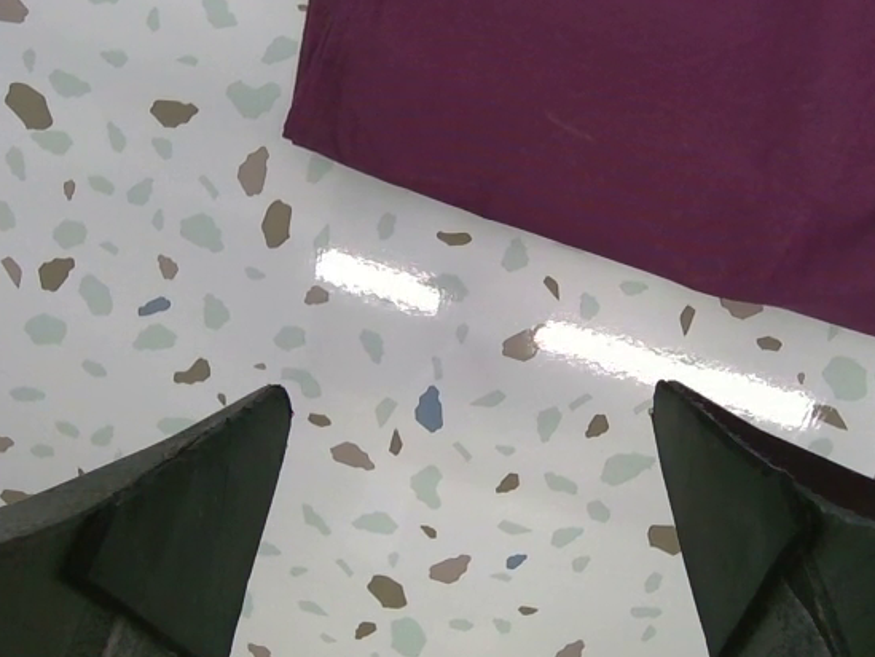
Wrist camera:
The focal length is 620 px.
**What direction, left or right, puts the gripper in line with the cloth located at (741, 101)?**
right

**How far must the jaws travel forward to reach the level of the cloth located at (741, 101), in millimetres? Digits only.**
122

